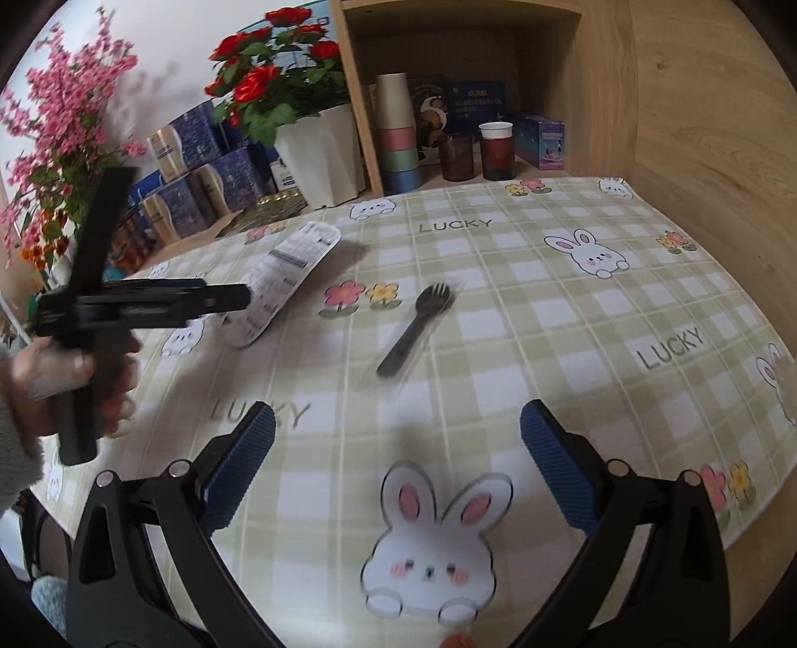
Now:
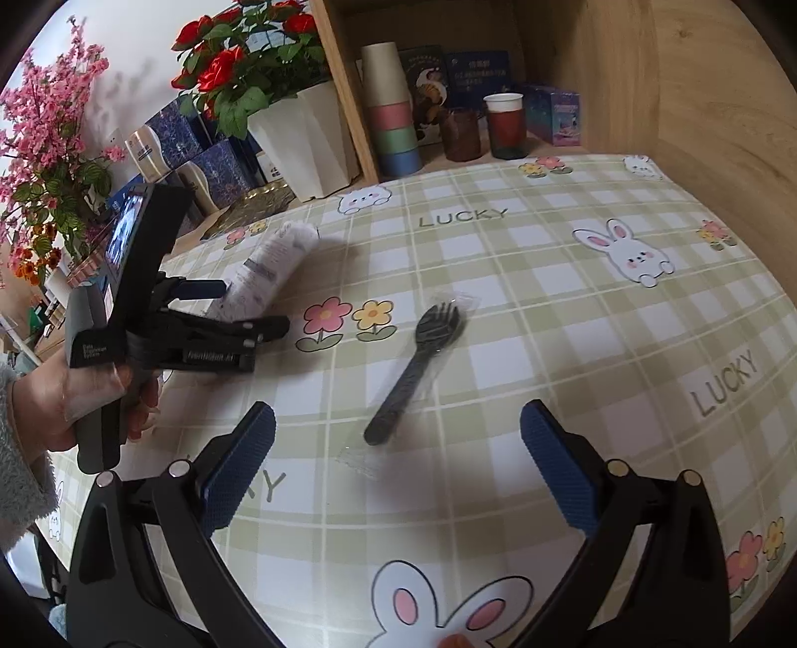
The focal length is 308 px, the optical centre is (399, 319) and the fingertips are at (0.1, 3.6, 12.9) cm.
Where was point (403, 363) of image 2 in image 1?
[406, 324]
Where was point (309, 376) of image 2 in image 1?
[331, 335]
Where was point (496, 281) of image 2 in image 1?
[479, 271]
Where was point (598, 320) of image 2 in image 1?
[559, 299]
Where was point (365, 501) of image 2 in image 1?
[378, 424]
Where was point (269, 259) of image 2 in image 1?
[296, 251]
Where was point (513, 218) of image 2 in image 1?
[496, 227]
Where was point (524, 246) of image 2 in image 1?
[503, 248]
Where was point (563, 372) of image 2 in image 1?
[528, 331]
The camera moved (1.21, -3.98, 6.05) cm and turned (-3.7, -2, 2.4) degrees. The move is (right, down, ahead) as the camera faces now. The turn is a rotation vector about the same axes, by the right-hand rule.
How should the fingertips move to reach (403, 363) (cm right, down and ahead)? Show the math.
In image 1: (406, 324)
Lens distortion: small
Without the rotation = (406, 324) rotated by (3.7, 2, -2.4) degrees = (417, 304)
Parallax in y = 304 - 363 = -59 px
Pixels from centre = 304 - 319 = -15 px
Depth = (focal length * move down - pixels from centre * move ahead) / parallax = (308 * (-3.98) - (-15) * 6.05) / (-59) = (-1225.84 - (-90.75)) / (-59) = -1135.09 / (-59) = 19.2 cm
Right of the camera = (x - centre x) * depth / focal length = (403 - 399) * 19.2 / 308 = 0.2 cm
Down from the camera = (y - centre y) * depth / focal length = (363 - 319) * 19.2 / 308 = 2.7 cm
Offset = (right, down, depth) - fingertips = (0.2, 2.7, 19.2) - (0.1, 3.6, 12.9) = (0.1, -0.9, 6.3) cm
Is that point where the fingertips would close? no
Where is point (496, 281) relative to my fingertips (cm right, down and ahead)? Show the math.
In image 1: (479, 271)
Lens distortion: small
Without the rotation = (479, 271) rotated by (3.7, 2, -2.4) degrees = (489, 246)
Parallax in y = 246 - 281 = -35 px
Pixels from centre = 246 - 319 = -73 px
Depth = (focal length * move down - pixels from centre * move ahead) / parallax = (308 * (-3.98) - (-73) * 6.05) / (-35) = (-1225.84 - (-441.65)) / (-35) = -784.19 / (-35) = 22.4 cm
Right of the camera ≈ 7.4 cm
Down from the camera ≈ -2.9 cm
Offset = (right, down, depth) - fingertips = (7.4, -2.9, 22.4) - (0.1, 3.6, 12.9) = (7.3, -6.5, 9.5) cm
Is that point where the fingertips would close? no
